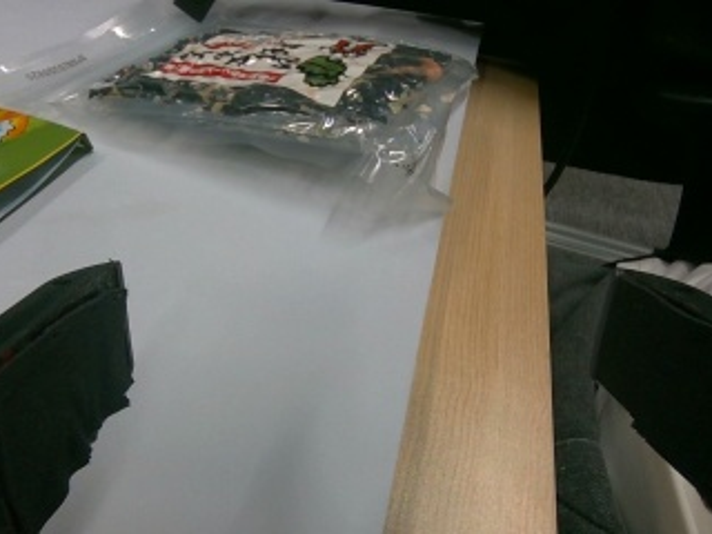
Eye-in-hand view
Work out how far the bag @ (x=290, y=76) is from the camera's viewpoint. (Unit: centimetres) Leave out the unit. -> 28.1
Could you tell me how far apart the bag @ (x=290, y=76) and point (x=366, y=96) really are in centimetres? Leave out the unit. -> 4.7
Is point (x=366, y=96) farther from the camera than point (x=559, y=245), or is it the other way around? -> point (x=559, y=245)
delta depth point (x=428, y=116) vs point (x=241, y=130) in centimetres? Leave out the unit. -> 4.3
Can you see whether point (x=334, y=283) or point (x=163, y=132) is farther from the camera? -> point (x=163, y=132)
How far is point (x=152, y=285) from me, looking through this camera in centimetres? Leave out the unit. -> 17.4
